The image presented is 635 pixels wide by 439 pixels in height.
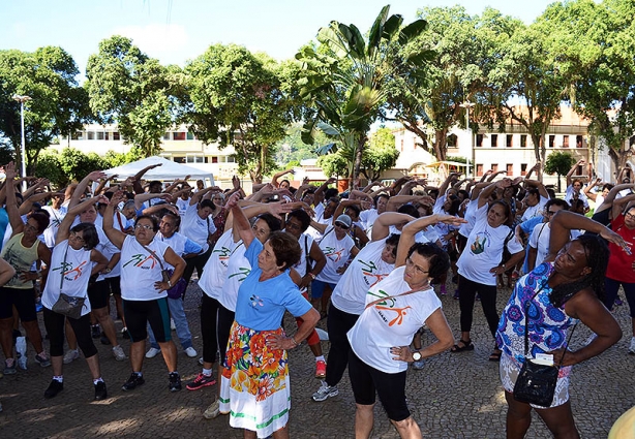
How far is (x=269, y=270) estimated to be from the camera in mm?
3732

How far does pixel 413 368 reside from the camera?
6129 millimetres

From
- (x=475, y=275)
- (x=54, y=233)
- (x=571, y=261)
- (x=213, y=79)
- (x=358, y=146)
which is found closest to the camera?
(x=571, y=261)

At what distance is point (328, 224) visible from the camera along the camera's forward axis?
7.83 m

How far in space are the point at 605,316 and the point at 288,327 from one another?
5097mm

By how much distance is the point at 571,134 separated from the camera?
5616cm

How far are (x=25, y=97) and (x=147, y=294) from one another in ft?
92.8

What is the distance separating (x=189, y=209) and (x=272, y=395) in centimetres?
547

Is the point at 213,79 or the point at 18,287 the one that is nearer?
the point at 18,287

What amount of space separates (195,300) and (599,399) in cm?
623

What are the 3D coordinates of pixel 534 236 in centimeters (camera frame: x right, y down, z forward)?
(248, 19, 644)

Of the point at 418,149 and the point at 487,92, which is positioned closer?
the point at 487,92

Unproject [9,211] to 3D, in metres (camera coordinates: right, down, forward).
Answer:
(-3.29, -0.09, 6.01)

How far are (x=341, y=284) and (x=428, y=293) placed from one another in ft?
4.59

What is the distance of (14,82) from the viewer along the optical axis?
107 ft

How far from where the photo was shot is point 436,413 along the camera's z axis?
16.2 ft

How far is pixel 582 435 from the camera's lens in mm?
4492

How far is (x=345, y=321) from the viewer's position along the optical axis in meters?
4.85

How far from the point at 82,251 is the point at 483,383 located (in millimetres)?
4129

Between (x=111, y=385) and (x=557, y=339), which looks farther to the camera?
(x=111, y=385)

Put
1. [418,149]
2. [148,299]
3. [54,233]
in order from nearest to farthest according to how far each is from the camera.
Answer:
1. [148,299]
2. [54,233]
3. [418,149]

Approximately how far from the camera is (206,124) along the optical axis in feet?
105

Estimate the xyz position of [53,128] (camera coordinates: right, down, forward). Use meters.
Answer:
(-16.59, -5.72, 35.34)
